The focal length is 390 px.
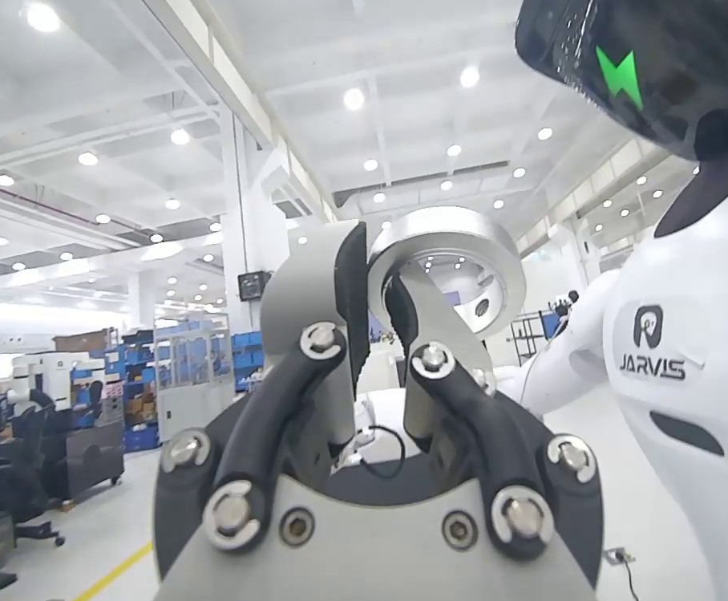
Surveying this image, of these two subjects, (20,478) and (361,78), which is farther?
(361,78)

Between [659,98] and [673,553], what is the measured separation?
2.285 m

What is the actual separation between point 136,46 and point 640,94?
6582 millimetres

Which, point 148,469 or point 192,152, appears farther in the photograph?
point 192,152

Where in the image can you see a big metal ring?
[440, 228]

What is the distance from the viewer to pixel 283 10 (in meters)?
4.807

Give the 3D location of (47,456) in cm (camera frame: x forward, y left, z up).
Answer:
(359.0, 290.2, -143.1)

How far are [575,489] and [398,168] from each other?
852.0 cm

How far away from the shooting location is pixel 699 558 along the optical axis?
1.628m

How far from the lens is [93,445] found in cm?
408.6

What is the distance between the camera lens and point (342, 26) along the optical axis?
5098 millimetres

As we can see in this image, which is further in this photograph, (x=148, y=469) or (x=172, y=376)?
(x=172, y=376)

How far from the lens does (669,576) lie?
157.4 centimetres

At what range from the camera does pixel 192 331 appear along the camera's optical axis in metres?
6.224

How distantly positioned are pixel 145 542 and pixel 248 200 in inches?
186.22

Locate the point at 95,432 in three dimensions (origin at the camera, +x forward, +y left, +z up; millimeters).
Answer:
(4150, 2828, -1382)

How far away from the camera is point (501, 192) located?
860.7 cm

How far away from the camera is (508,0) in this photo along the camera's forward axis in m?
4.810
